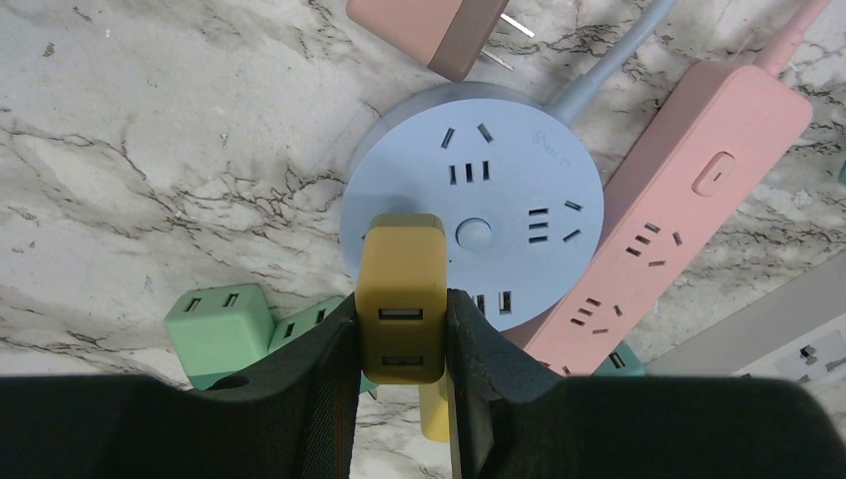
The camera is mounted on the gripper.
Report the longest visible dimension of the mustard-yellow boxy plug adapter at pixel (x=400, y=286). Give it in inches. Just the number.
2.1
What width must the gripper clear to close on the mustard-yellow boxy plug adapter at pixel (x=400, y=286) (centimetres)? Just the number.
2.5
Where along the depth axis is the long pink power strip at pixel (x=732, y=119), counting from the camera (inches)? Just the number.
6.4
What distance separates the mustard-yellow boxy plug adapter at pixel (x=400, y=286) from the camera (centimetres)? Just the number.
12.0
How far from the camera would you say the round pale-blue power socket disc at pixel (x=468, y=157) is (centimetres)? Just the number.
16.0
